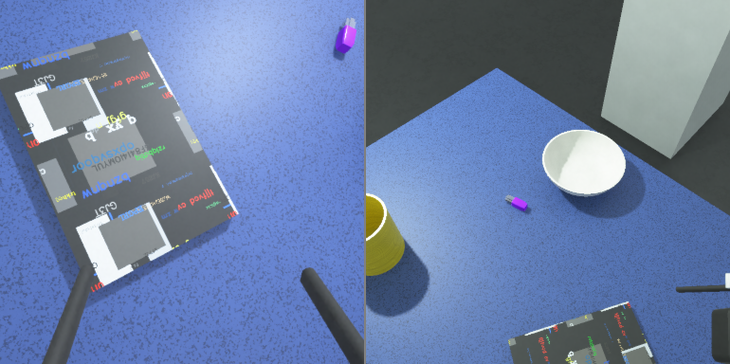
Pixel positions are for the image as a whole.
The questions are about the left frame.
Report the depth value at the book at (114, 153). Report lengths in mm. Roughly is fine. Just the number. 237
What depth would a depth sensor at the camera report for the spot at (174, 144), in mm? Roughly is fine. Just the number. 252
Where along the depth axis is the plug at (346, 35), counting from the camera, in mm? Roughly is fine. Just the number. 335
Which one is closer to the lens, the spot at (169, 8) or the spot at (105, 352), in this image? spot at (105, 352)
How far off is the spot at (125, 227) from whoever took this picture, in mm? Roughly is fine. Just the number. 224
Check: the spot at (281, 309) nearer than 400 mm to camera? yep
